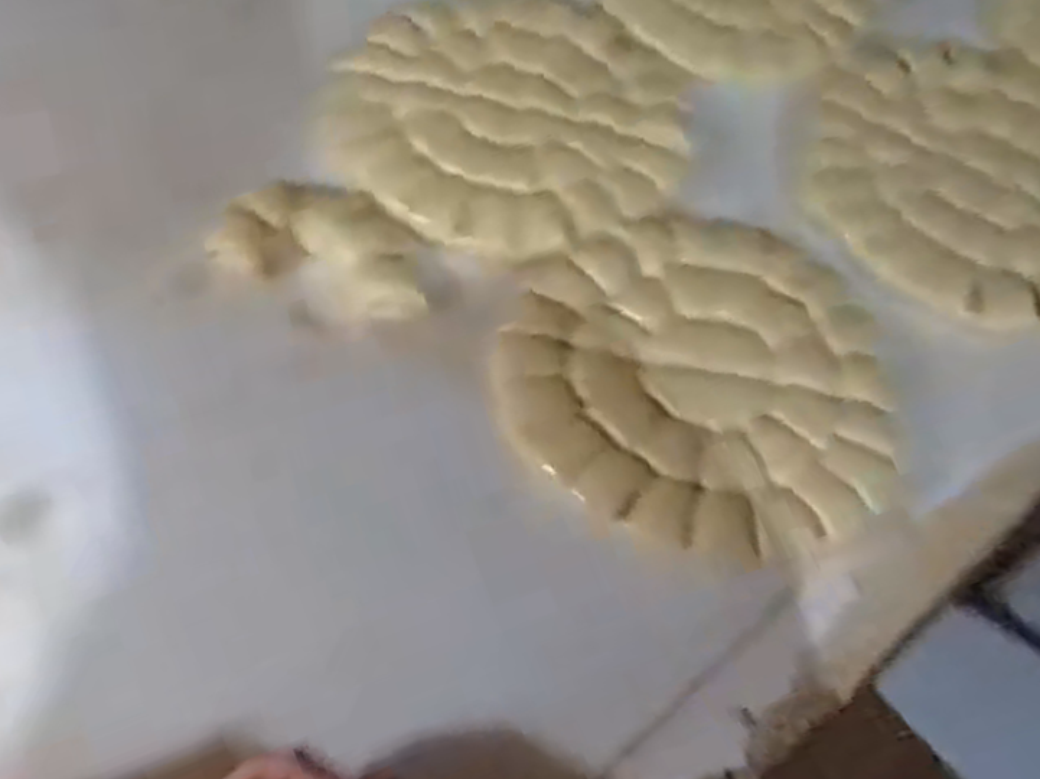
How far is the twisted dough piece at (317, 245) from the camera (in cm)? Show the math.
Edges: (223, 212), (429, 309)
True size ≈ 17.3 cm
Size in the image = √((429 - 223)² + (309 - 212)²) = 228 px
Focal length ≈ 1100 px
Distance from the camera = focal length · true size / size in the image = 1100 · 17.3 / 228 = 83.5 cm
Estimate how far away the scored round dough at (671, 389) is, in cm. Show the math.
Edges: (490, 386), (890, 386)
True size ≈ 28.3 cm
Size in the image = 890 - 490 = 400 px
Distance from the camera = focal length · true size / size in the image = 1100 · 28.3 / 400 = 77.8 cm
